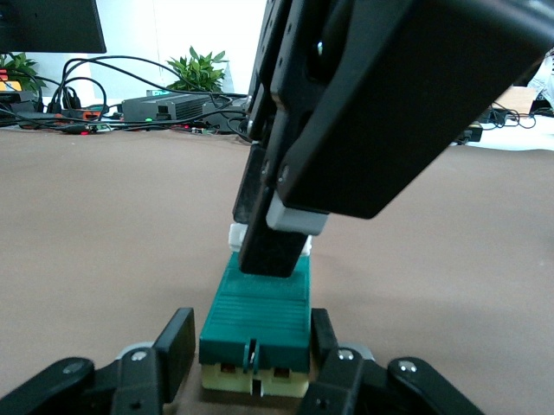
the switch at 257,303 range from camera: 14.8 centimetres.
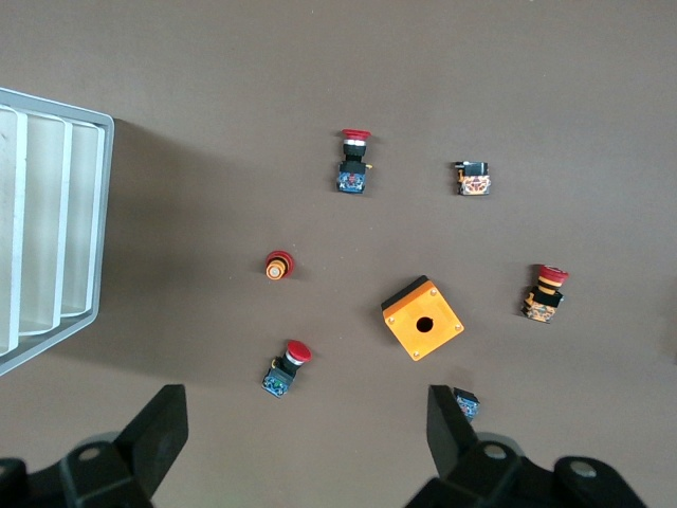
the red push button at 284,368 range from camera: 58.8 centimetres.
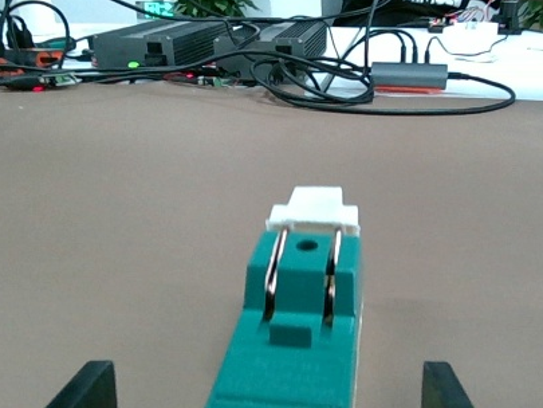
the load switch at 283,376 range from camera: 16.5 centimetres.
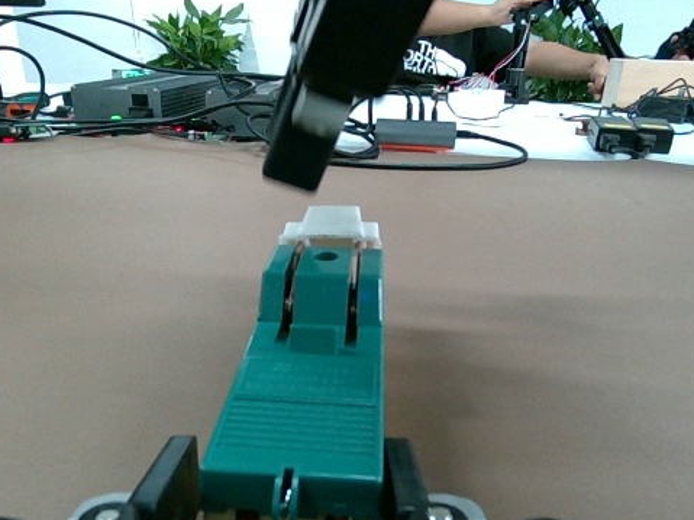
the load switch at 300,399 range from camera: 15.3 centimetres.
